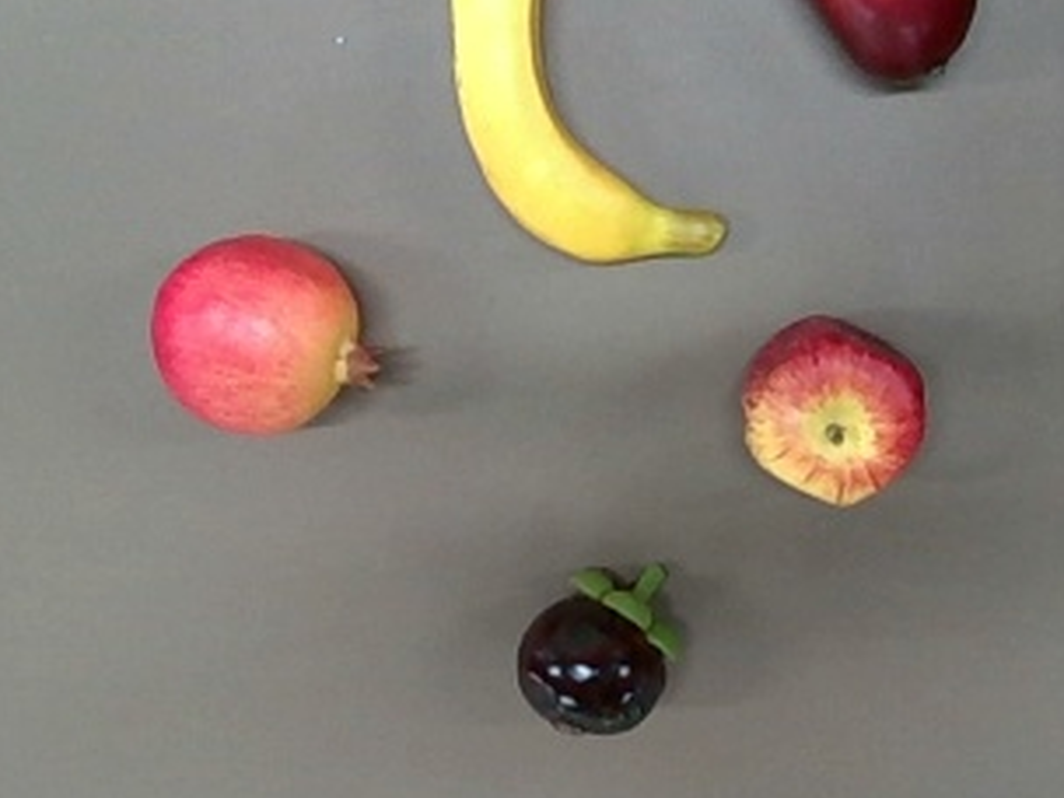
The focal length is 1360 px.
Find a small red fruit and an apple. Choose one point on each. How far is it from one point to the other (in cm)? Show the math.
Small red fruit: pixel (253, 327), depth: about 51.2 cm
Apple: pixel (827, 397), depth: about 50.5 cm
Gap in the image plane: about 21.7 cm
Depth gap = 51.2 - 50.5 = 0.7 cm
Total distance = sqrt(gap in the image plane^2 + depth gap^2) = sqrt(21.7^2 + 0.7^2) = 21.7 cm
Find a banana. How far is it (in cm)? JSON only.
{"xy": [547, 180], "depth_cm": 53.1}
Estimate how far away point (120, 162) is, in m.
0.561
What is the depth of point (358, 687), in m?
0.611
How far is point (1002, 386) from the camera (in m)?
0.562
